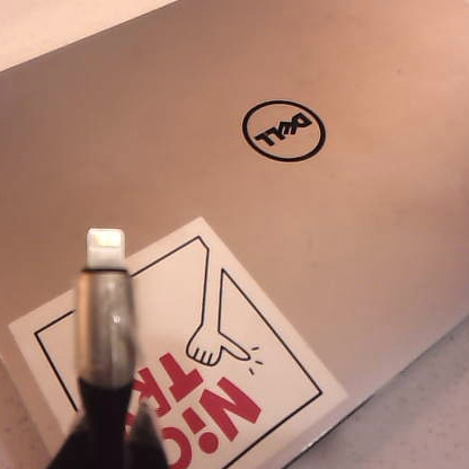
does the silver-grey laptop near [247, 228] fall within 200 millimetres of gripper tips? yes
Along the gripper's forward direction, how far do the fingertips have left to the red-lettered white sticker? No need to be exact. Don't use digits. seventy-four millimetres
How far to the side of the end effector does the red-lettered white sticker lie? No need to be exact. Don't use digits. right fifteen millimetres
